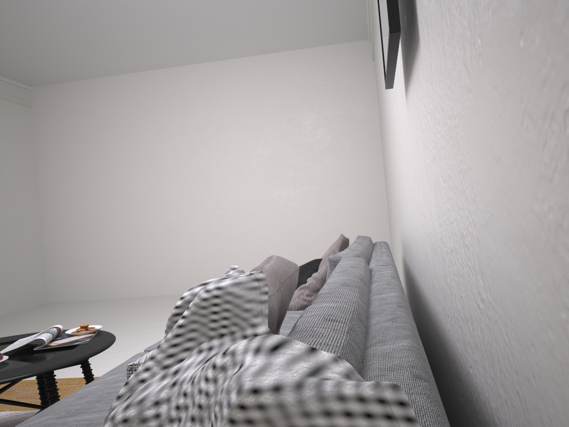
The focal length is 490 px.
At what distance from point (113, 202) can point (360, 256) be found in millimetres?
5897

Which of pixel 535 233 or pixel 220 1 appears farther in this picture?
pixel 220 1

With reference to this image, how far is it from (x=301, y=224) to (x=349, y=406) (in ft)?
20.7

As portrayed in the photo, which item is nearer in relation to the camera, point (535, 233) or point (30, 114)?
point (535, 233)

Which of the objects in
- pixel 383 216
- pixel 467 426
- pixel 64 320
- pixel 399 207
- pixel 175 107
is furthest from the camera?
pixel 175 107

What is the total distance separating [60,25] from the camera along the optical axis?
5.29m

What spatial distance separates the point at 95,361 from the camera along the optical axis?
3.65 m

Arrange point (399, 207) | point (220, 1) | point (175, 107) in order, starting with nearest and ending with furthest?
1. point (399, 207)
2. point (220, 1)
3. point (175, 107)

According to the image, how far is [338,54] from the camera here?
6.64 m

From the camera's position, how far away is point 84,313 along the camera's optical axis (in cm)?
602

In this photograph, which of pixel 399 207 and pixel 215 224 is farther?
pixel 215 224

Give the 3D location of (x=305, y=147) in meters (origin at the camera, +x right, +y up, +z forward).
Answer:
(0.02, 0.91, 6.71)

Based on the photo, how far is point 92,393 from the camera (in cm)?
144

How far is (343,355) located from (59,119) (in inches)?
305

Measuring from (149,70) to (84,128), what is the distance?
1.30m

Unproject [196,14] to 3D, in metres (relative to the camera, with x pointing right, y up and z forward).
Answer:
(-1.16, 2.16, 5.32)

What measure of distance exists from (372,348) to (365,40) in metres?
6.41

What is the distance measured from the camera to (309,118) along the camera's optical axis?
6703 mm

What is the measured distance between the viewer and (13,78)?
6.86 m

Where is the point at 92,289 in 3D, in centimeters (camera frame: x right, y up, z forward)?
(-309, -110, 719)

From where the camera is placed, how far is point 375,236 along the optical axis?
6580mm

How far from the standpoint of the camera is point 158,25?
5.52 m

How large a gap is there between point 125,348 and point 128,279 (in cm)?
331
